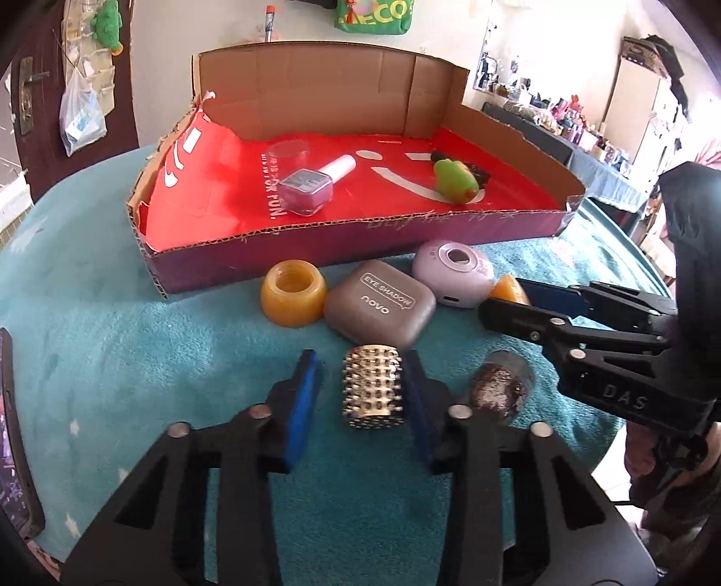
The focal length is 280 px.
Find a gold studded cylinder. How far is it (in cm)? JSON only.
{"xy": [371, 369], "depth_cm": 10.6}
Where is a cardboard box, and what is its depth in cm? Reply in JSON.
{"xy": [274, 90], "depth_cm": 27.0}
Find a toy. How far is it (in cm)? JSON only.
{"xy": [456, 271], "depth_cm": 14.9}
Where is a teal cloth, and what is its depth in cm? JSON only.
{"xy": [356, 509], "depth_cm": 8.2}
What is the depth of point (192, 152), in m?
0.203
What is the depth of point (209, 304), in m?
0.139
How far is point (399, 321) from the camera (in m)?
0.128
